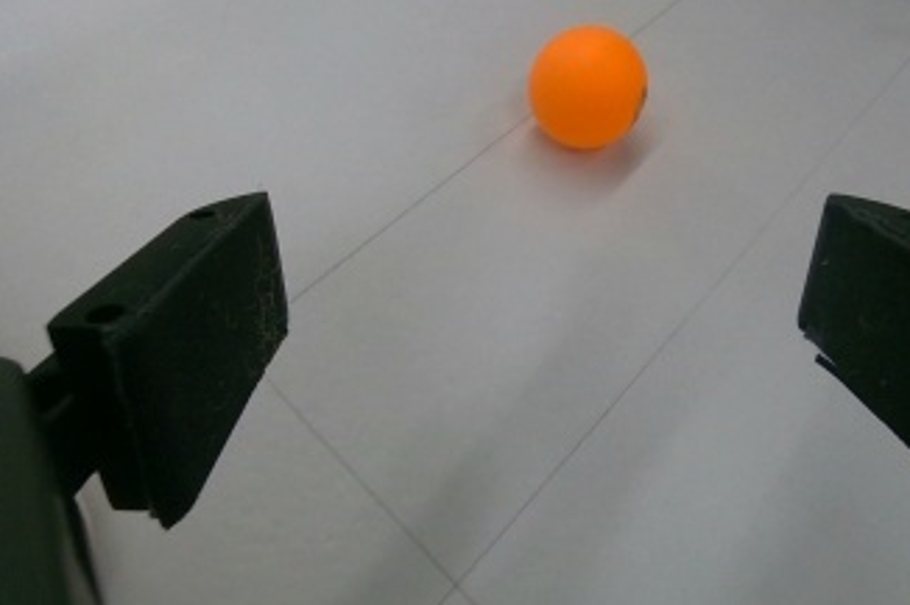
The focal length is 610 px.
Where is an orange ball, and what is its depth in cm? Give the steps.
Position in the image: (590, 79)
Edges: (588, 26), (588, 149)
Size in pixels = 149 - 26 = 123 px
Actual size ~ 3.9 cm
Depth = focal length * actual size / size in pixels = 610 * 3.9 / 123 = 19.3 cm
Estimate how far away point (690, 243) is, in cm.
19.7
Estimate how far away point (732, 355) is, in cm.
17.6
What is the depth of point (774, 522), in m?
0.152
